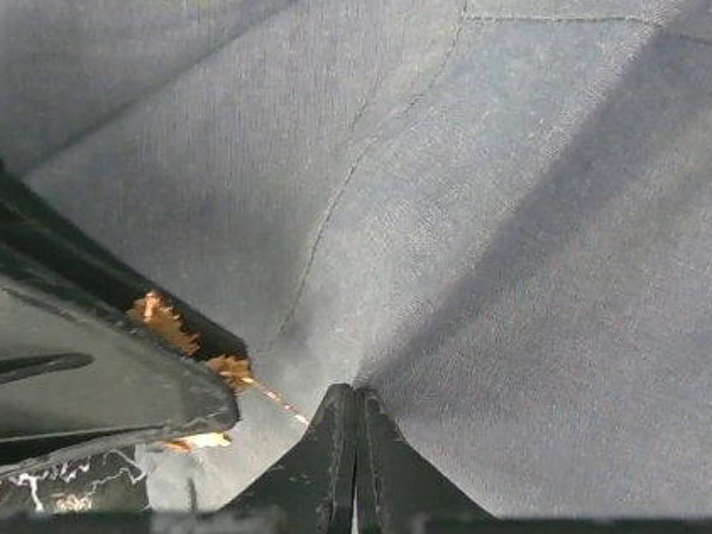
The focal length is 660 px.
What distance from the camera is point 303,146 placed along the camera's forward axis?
0.668 ft

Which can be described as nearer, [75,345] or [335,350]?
[75,345]

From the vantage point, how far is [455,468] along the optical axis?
0.600ft

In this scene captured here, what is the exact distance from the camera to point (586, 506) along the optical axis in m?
0.171

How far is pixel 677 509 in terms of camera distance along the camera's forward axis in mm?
159

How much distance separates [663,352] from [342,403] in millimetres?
84

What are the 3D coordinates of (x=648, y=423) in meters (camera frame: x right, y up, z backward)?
(0.074, -0.040, -0.164)

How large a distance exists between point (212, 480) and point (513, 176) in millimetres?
152

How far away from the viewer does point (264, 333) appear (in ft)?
0.681

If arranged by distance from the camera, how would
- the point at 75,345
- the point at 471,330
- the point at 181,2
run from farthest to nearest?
1. the point at 181,2
2. the point at 471,330
3. the point at 75,345

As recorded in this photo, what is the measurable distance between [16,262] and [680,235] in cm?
15.1

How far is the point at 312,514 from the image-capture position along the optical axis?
0.076 m

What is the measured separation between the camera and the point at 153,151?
8.62 inches

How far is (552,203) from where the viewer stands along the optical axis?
0.162 metres

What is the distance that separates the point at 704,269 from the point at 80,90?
7.49 inches

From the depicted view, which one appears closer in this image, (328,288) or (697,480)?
(697,480)

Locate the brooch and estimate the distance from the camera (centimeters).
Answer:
[161, 323], 16.0 centimeters

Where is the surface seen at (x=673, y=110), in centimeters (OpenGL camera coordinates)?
(7.3, 3.6, -15.3)
